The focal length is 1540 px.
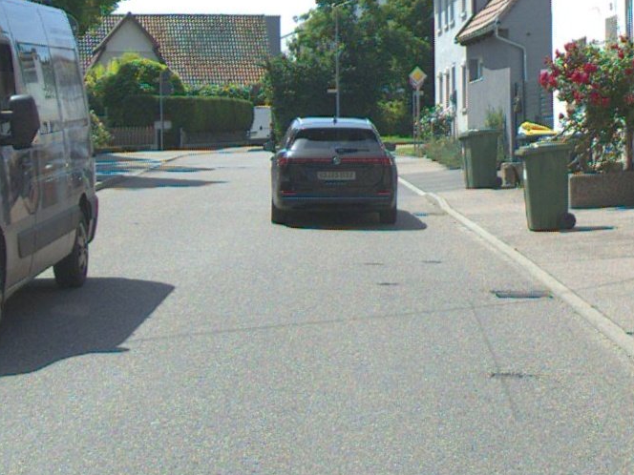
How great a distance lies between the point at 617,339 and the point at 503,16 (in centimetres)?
2544

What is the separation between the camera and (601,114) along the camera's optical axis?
22965 mm

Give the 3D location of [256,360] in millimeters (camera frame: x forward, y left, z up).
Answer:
(9852, 375, -732)

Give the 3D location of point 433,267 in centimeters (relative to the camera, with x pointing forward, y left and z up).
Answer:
(1557, -119, -29)

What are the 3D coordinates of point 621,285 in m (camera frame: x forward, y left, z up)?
(13.46, -2.67, -0.40)

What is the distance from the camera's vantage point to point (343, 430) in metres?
7.77

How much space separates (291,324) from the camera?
1147 centimetres

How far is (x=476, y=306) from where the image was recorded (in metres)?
12.6

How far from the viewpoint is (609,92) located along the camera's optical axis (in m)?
22.8

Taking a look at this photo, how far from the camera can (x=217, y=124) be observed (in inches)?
2859

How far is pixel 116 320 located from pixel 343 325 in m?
1.74

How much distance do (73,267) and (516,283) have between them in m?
4.07

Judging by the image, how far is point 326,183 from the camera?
2082 centimetres

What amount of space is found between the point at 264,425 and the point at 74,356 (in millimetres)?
2746

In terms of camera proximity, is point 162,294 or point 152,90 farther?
point 152,90

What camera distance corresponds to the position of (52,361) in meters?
9.97

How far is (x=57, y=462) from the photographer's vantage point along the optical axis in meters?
7.02

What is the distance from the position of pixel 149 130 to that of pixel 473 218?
43.7 m

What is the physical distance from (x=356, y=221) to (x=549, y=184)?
401 centimetres
